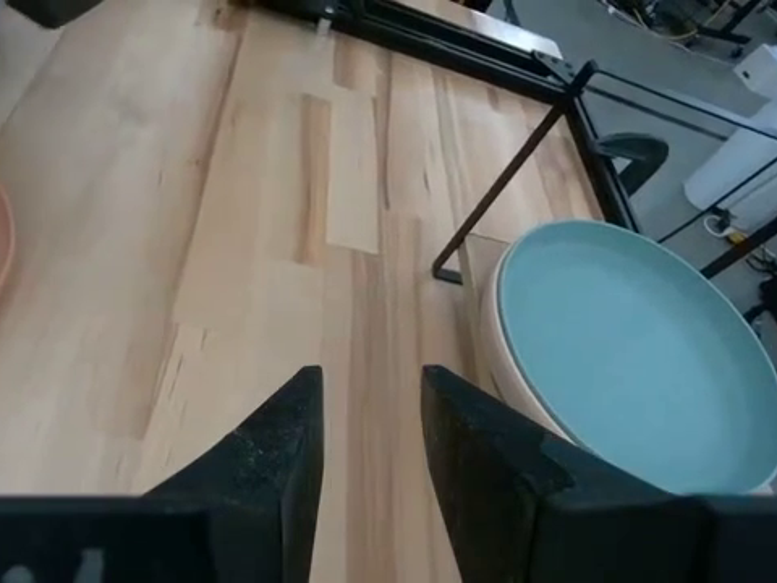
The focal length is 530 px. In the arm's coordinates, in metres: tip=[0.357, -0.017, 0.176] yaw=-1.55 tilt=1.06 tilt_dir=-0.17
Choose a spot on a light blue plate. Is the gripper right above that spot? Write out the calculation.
Light blue plate: pixel (643, 361)
Going straight down, the gripper lands at: (225, 566)
Error right in the image ≈ 0.240 m
Error up in the image ≈ 0.120 m
Image right, in the arm's axes = (cos(yaw), sin(yaw)) = (cos(-1.55), sin(-1.55)) = (0.021, -1.000)
Image up, in the arm's axes = (-sin(yaw), cos(yaw)) = (1.000, 0.021)
Move = error right × image right + error up × image up = 0.240 × (0.021, -1.000) + 0.120 × (1.000, 0.021) = (0.125, -0.237) m
Target = tip + move = (0.357, -0.017) + (0.125, -0.237) = (0.482, -0.254) m
Distance to move = √(0.125² + (-0.237)²) = 0.268 m
Lined up (within 0.02 m)? 0.268 ≥ 0.02, so no
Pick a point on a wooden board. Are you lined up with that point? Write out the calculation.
Wooden board: pixel (246, 164)
Going straight down, the gripper lands at: (225, 566)
Error right in the image ≈ -0.020 m, after correcting for the viewing angle (in raw pixels, the point is right of the landing spot)
Error up in the image ≈ 0.283 m
Image right, in the arm's axes = (cos(yaw), sin(yaw)) = (cos(-1.55), sin(-1.55)) = (0.021, -1.000)
Image up, in the arm's axes = (-sin(yaw), cos(yaw)) = (1.000, 0.021)
Move = error right × image right + error up × image up = -0.020 × (0.021, -1.000) + 0.283 × (1.000, 0.021) = (0.283, 0.026) m
Target = tip + move = (0.357, -0.017) + (0.283, 0.026) = (0.640, 0.009) m
Distance to move = √(0.283² + 0.026²) = 0.284 m
Lined up (within 0.02 m)? 0.284 ≥ 0.02, so no
